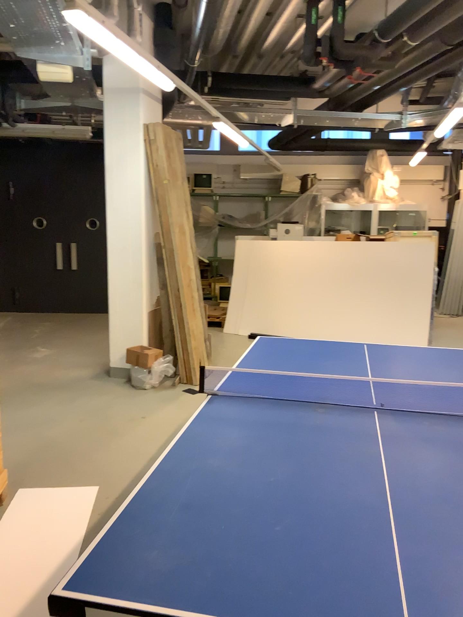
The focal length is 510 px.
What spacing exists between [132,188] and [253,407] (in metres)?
3.18

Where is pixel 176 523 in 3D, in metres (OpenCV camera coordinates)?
(-0.15, 0.60, 1.38)

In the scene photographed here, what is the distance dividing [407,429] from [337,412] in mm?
306

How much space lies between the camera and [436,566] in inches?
48.2

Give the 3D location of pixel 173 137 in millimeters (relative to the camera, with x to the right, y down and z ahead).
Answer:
(-546, -1579, 4938)

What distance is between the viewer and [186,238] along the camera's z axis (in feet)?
15.9

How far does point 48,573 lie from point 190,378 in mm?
2761

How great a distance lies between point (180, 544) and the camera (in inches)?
50.6

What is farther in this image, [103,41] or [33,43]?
[33,43]

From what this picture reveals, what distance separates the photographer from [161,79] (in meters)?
4.11

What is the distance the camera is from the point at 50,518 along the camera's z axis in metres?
2.69

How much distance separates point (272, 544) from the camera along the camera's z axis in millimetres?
1282

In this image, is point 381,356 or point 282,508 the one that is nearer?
point 282,508

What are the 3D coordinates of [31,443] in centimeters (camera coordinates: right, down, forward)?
(-138, 99, 358)

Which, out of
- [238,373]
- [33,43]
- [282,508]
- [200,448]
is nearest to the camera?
[282,508]

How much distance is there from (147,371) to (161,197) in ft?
5.44

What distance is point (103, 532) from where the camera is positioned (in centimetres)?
137

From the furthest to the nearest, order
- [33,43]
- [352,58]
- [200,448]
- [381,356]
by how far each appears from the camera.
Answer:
[352,58] > [33,43] > [381,356] > [200,448]

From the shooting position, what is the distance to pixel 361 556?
125 cm

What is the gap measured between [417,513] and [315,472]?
1.11 ft

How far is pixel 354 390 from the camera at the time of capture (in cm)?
229

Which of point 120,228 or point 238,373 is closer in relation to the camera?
point 238,373

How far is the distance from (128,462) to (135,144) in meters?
2.93
